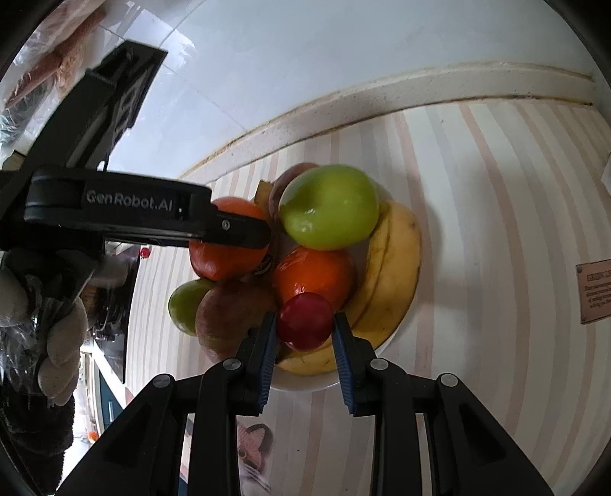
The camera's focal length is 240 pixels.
distance from camera to the spot at pixel <180, 265>: 0.379 m
distance the green apple seen at <330, 206> to the small red fruit seen at <304, 326>: 0.064 m
sensor-to-small red fruit seen at <304, 326> distance: 0.109 m
proximity winner the spot at pixel <351, 146> vs the banana seen at <393, 275>: the banana seen at <393, 275>
farther of the spot at pixel <195, 178> and the spot at pixel <474, 372>: the spot at pixel <195, 178>
the green apple seen at <330, 206> distance to camera: 0.126 m
